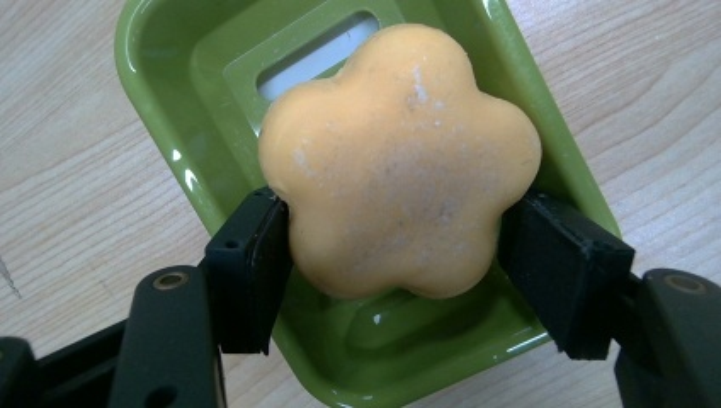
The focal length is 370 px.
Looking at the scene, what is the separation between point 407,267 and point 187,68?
0.293 ft

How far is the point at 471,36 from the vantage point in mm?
95

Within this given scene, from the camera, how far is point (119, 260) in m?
0.140

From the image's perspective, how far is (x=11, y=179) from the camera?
139mm

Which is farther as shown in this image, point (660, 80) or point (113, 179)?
point (113, 179)

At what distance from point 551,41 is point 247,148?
101 mm

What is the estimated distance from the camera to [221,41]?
11.6cm

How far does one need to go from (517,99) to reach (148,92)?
9.1cm

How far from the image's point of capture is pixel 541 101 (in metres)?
0.081

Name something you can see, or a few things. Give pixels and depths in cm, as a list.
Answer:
- green soap dish [172, 102]: 10.0 cm
- flower-shaped orange soap [400, 162]: 7.3 cm

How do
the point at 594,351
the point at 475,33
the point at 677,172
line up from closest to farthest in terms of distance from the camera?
the point at 594,351 < the point at 475,33 < the point at 677,172

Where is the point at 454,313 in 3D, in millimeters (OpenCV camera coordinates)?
(27, 31, 105)

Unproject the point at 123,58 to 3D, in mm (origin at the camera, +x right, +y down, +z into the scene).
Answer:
(-61, -38, 94)

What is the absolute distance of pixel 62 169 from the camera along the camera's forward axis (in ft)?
0.447

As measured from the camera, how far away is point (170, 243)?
13.6 cm

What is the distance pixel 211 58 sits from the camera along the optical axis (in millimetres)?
116

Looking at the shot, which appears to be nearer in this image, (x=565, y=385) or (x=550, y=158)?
(x=550, y=158)

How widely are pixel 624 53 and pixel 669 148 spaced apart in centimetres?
3.3
